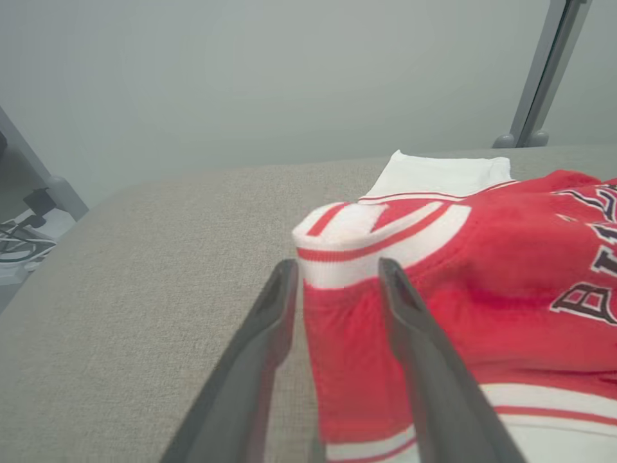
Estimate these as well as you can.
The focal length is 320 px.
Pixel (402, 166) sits 34 centimeters from the camera.
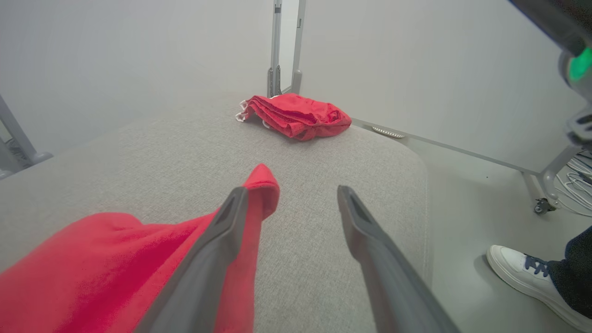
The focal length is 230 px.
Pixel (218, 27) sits 77 centimeters from the camera.
